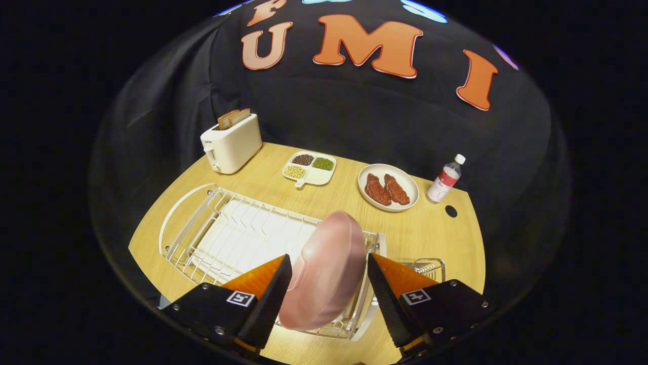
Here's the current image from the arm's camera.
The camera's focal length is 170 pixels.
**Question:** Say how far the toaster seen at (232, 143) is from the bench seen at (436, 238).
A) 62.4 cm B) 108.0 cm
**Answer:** A)

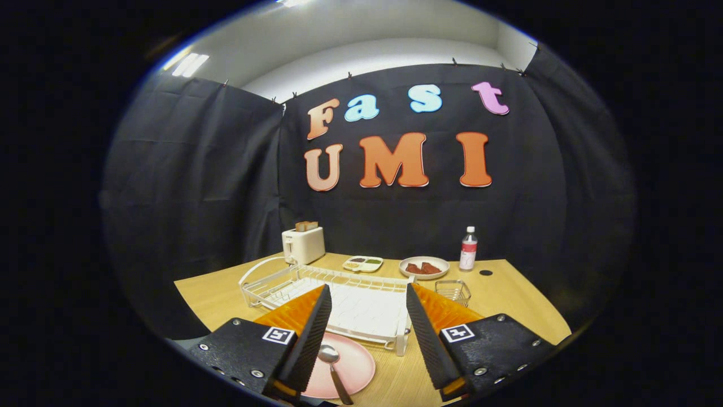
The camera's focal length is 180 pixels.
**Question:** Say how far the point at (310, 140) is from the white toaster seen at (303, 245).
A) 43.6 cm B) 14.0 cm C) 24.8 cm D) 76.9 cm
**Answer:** D)

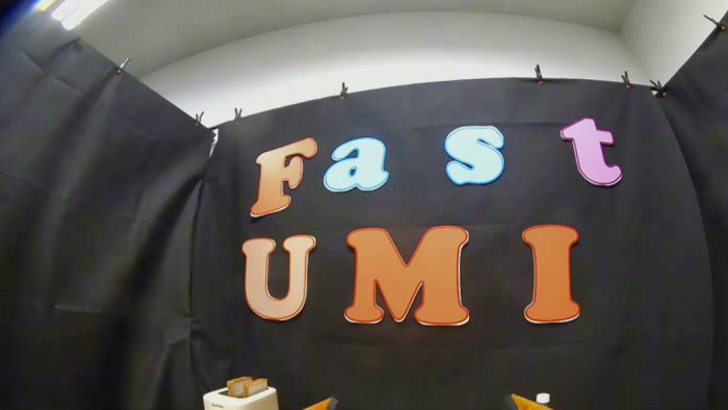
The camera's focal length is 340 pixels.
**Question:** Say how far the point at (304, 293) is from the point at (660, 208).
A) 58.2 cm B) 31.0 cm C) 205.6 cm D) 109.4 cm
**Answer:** D)

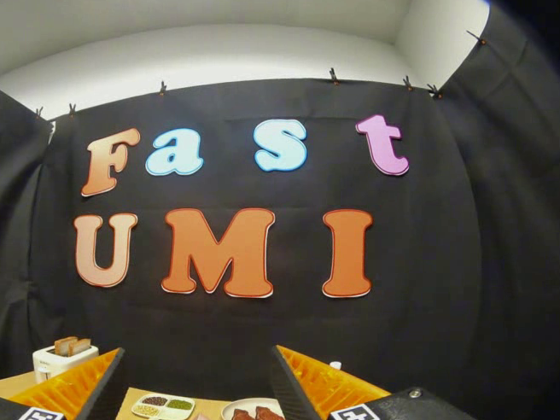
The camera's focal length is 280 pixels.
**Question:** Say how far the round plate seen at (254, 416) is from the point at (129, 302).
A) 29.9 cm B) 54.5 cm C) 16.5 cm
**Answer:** B)

